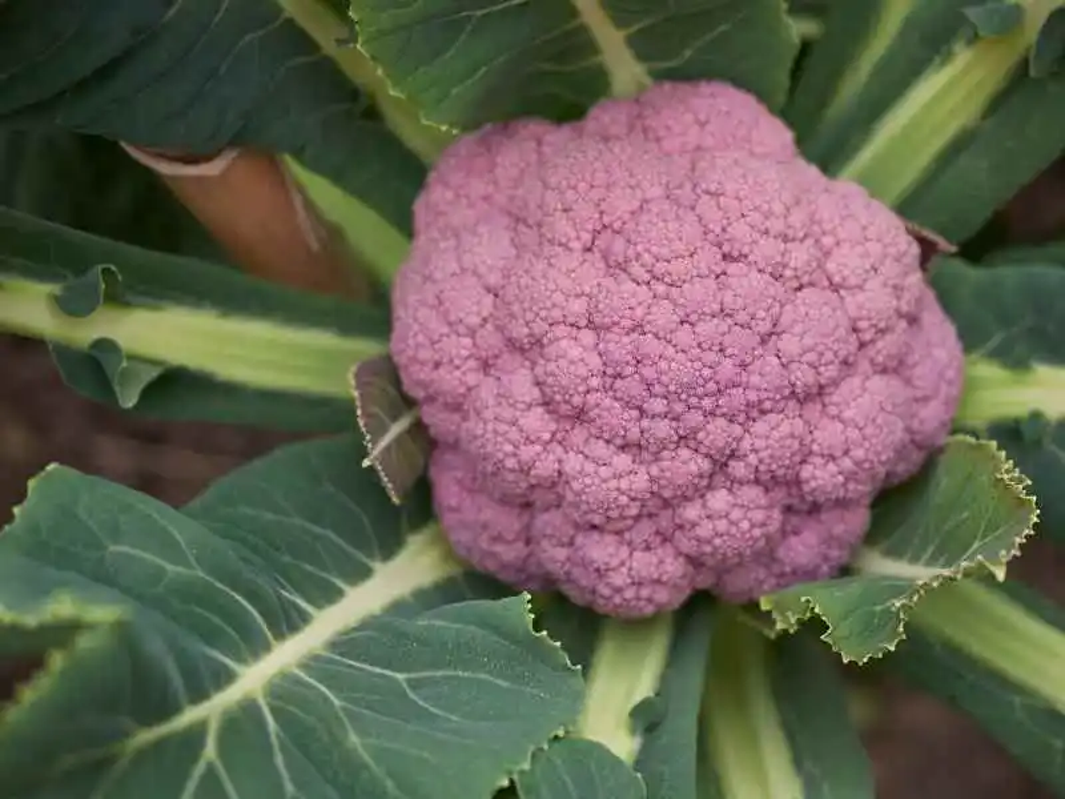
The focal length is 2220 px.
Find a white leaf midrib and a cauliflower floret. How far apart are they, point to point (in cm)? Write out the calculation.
White leaf midrib: at (320, 630), depth: about 57.7 cm
Cauliflower floret: at (663, 350), depth: about 59.1 cm
Offset across the image: about 11.6 cm
Depth offset = 59.1 - 57.7 = 1.4 cm
Straight-line distance = sqrt(offset across the image^2 + depth offset^2) = sqrt(11.6^2 + 1.4^2) = 11.7 cm
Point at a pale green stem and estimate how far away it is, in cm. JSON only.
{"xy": [623, 679], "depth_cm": 62.8}
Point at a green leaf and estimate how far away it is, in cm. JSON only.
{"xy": [916, 549], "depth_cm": 60.2}
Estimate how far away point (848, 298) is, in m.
0.60
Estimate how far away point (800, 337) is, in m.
0.60
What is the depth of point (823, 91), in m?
0.67
